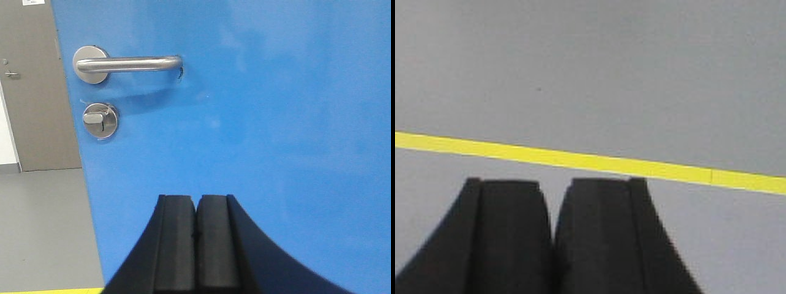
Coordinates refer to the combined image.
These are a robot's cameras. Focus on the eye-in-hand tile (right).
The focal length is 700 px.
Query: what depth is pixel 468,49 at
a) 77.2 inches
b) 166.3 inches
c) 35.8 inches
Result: a
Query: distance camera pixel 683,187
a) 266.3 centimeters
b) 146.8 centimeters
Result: b
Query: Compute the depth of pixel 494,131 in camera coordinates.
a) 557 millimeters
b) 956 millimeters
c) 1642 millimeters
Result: c
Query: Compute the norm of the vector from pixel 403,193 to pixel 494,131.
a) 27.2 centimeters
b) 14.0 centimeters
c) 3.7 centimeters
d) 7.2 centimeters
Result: a
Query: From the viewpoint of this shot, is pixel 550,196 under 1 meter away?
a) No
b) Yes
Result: a
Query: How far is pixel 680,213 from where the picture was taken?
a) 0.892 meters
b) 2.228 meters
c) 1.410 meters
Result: c
